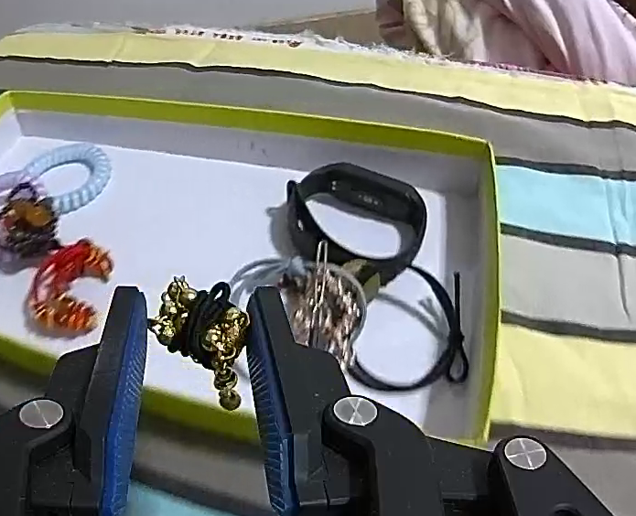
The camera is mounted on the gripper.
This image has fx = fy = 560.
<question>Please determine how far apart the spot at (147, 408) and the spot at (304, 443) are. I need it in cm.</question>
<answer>roughly 13.4 centimeters</answer>
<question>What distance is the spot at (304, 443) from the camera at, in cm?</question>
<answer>roughly 7.8 centimeters</answer>
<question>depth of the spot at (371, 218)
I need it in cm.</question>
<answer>roughly 26.6 centimeters</answer>
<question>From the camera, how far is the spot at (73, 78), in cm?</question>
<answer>roughly 35.8 centimeters</answer>
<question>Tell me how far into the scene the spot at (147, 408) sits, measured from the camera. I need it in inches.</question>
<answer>roughly 7.7 inches</answer>
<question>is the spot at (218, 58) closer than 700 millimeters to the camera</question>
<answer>yes</answer>
